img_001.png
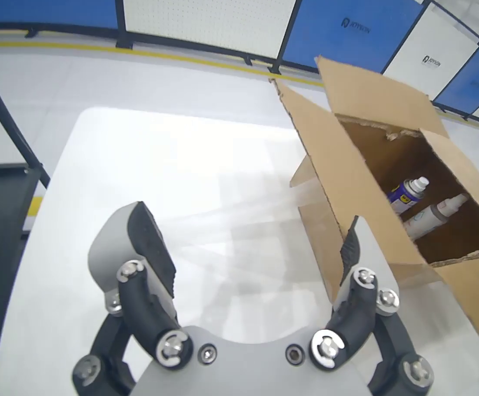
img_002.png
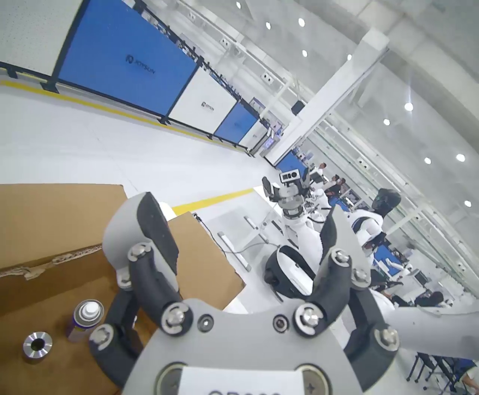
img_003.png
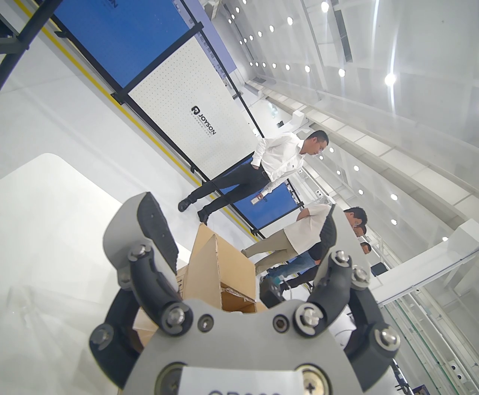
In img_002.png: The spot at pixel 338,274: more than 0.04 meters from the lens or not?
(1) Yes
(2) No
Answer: 1
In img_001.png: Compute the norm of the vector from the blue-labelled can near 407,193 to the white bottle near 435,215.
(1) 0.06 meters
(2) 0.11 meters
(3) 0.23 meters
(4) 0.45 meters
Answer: 1
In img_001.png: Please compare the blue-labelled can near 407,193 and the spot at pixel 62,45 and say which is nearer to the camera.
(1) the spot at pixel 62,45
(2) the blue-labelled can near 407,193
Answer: 2
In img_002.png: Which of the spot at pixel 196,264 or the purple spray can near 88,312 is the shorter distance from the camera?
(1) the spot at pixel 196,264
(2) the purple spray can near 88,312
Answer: 2
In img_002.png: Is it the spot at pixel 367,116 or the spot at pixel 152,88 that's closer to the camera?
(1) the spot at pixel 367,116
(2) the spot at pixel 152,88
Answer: 2
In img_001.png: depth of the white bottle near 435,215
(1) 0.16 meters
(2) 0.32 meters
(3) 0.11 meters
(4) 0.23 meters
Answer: 2
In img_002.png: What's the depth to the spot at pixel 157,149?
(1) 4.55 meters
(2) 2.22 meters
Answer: 2
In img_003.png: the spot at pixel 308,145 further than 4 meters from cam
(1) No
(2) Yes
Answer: 1
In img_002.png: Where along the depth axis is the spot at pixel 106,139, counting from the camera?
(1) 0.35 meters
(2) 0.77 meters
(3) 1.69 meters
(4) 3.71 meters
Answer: 3
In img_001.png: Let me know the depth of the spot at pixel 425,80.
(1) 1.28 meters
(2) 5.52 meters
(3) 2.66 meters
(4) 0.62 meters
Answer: 3
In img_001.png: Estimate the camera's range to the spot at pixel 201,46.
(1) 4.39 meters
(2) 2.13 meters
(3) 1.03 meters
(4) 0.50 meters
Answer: 2
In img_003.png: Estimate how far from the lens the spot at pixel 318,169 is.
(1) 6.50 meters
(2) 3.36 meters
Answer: 1
